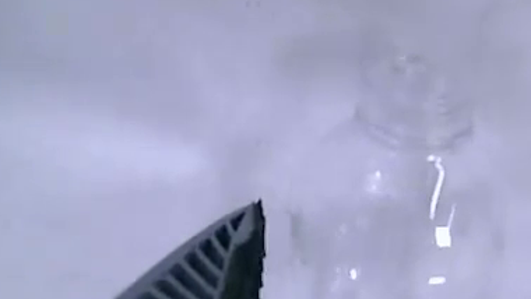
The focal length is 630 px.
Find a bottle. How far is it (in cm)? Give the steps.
Pixel: (396, 239)
Endpoints: (298, 253), (497, 255)
Span in pixels = √((497 − 298)² + (255 − 253)²) = 199 px
Physical span ≈ 4.8 cm
Depth = focal length × physical span / span in pixels = 630 × 4.8 / 199 = 15.2 cm
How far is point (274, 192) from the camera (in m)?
0.145
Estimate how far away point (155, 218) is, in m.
0.150
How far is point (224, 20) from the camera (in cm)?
12.4
